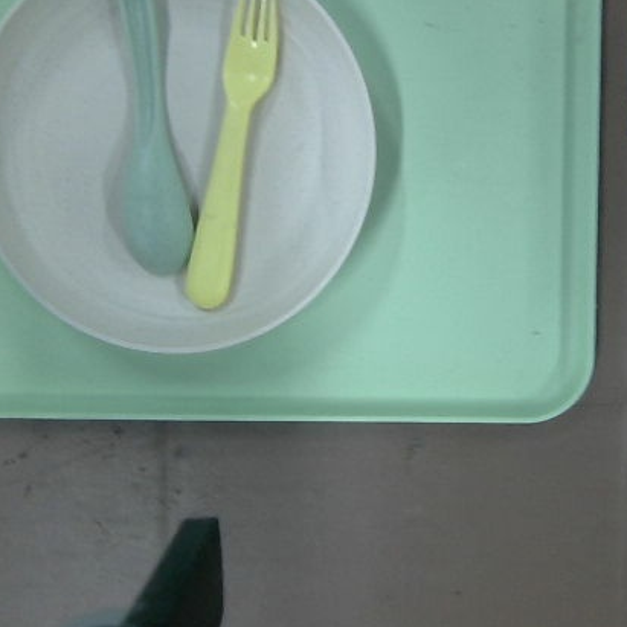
For the fork located at (246, 72), what's the left/right correction for the gripper? Measure in mm.
left 81

What is the two-direction offset between the gripper axis and the spoon located at (157, 223)? Measure in mm.
left 128, up 62

Gripper vs the fork located at (246, 72) in the camera picture: move up or move down to point straight at it?
up

Robot, how far are your fingertips from the plate located at (49, 113)? Measure in mm. Number only.
310

Would the spoon located at (157, 223) remain out ahead of the end effector after it moves 300 mm forward? Return a boolean.
false

Give the along-axis distance from the fingertip plane to the fork located at (246, 72). Measure in mm. Number only.
218

